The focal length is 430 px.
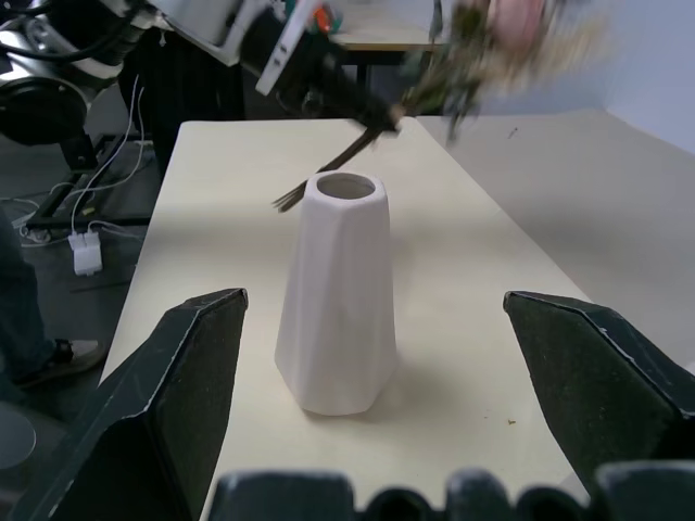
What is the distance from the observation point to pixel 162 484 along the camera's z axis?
0.200ft

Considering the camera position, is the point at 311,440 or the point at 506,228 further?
the point at 506,228

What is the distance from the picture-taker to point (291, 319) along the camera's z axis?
0.247 meters

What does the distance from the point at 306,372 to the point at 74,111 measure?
0.913 ft

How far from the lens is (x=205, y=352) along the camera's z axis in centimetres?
7.4

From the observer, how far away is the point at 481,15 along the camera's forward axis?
290 millimetres

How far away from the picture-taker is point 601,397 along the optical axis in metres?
0.070

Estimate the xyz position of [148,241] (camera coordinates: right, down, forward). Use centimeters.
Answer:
(-18.7, -1.7, 41.4)

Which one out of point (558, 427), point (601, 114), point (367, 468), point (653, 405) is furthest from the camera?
point (601, 114)

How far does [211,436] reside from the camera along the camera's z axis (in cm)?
7.6

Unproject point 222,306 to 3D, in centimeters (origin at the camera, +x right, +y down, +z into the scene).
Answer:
(-2.3, 0.9, 8.3)

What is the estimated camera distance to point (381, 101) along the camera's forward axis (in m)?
0.329

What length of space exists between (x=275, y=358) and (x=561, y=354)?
0.740 ft

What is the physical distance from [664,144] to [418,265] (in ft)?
1.855

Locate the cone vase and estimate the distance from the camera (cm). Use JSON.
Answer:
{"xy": [336, 294], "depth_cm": 21.9}

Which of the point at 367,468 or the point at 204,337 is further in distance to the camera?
the point at 367,468

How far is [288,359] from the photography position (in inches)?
10.34

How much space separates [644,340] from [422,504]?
4.6cm
